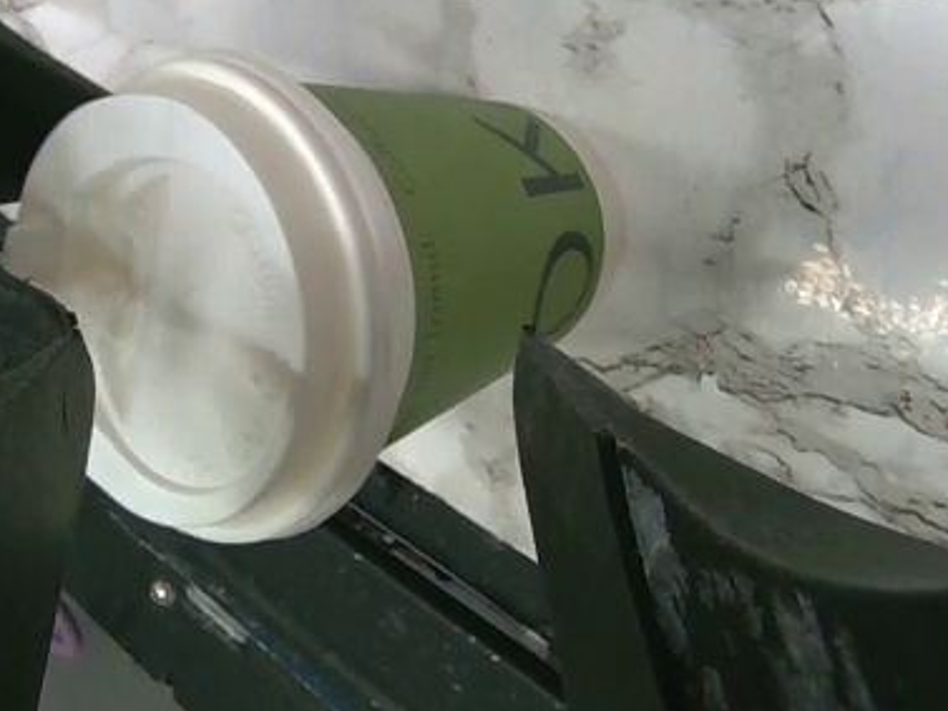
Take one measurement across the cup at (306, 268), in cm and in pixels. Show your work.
Physical span ≈ 7.9 cm
Opposite edges: (154, 69), (423, 420)
Span in the image = √((423 - 154)² + (420 - 69)²) = 442 px
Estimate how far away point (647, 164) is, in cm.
23.6
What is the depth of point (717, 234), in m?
0.227
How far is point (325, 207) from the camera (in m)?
0.155
